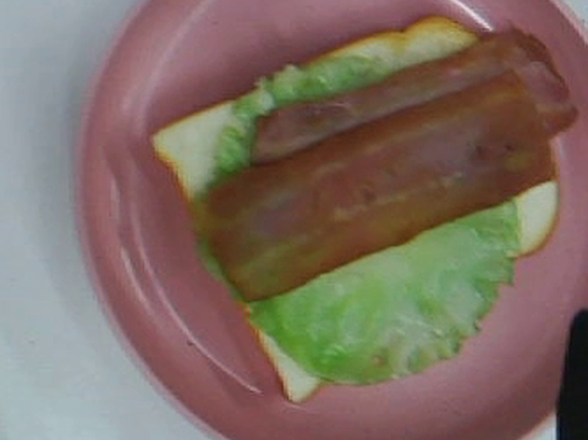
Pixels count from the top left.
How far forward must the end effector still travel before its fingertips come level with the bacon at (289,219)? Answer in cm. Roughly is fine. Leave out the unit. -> 18
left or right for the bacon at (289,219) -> right
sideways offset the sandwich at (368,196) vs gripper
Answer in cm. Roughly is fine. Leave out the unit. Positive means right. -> 6
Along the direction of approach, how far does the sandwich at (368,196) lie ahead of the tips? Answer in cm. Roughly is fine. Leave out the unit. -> 18
